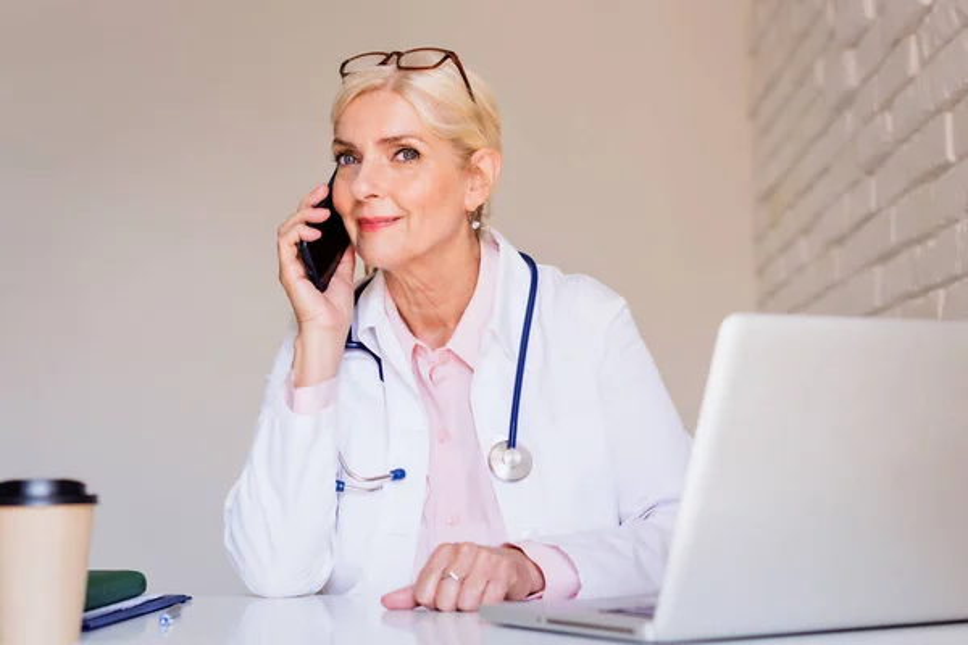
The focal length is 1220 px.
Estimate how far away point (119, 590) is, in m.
1.14
